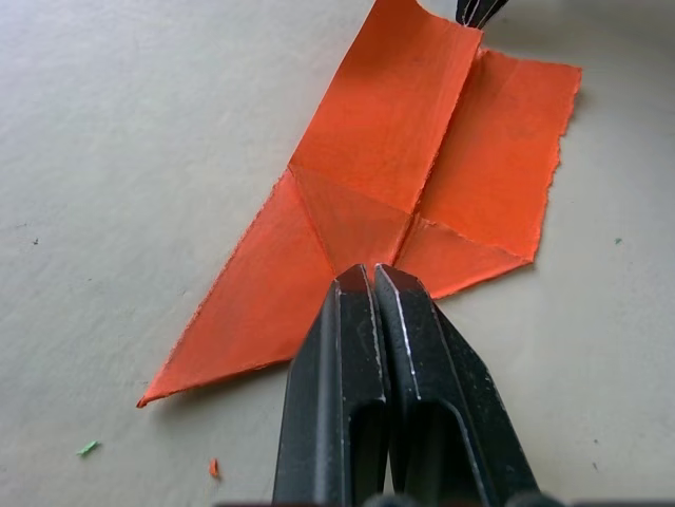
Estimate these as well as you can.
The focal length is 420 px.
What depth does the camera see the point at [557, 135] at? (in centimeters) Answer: 14.2 cm
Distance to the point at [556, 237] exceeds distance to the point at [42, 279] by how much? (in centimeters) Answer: 2.4 cm
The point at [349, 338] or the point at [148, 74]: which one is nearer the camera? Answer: the point at [349, 338]
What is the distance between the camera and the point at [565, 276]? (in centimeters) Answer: 11.7 cm
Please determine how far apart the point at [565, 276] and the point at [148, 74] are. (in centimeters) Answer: 14.1 cm
